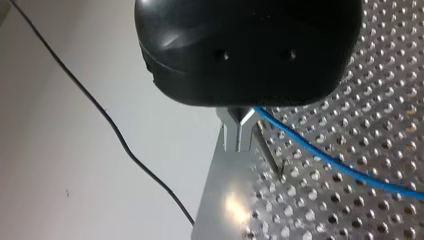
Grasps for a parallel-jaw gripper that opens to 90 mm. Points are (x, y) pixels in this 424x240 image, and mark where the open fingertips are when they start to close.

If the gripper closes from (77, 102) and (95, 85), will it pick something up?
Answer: No

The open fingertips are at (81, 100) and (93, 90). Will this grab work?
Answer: No

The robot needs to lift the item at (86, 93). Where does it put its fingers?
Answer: [[96, 115], [108, 104]]

